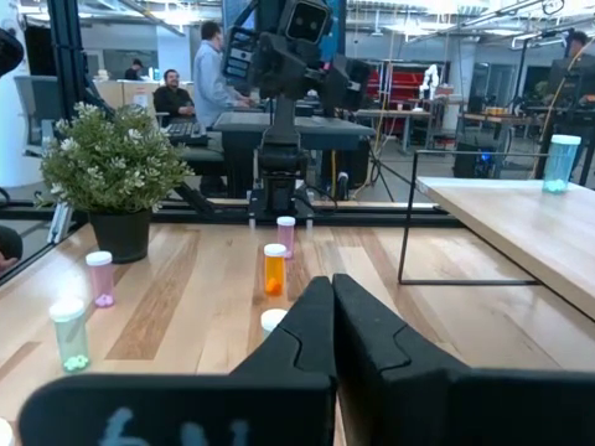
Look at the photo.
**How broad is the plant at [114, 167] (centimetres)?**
About 15.9 centimetres

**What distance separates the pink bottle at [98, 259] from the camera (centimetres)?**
About 46.3 centimetres

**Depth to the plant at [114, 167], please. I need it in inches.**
About 20.3 inches

